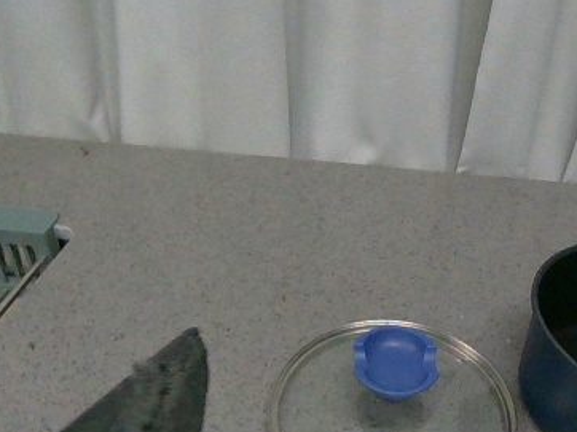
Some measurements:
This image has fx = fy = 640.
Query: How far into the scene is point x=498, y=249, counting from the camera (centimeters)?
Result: Approximately 60.0 cm.
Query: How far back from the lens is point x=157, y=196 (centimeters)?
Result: Approximately 69.1 cm.
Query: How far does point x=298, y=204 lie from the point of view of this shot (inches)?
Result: Approximately 26.6 in.
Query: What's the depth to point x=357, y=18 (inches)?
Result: Approximately 26.2 in.
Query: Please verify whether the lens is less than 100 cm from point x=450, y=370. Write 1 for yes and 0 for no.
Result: 1
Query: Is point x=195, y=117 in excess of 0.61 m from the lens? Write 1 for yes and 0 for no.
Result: 1
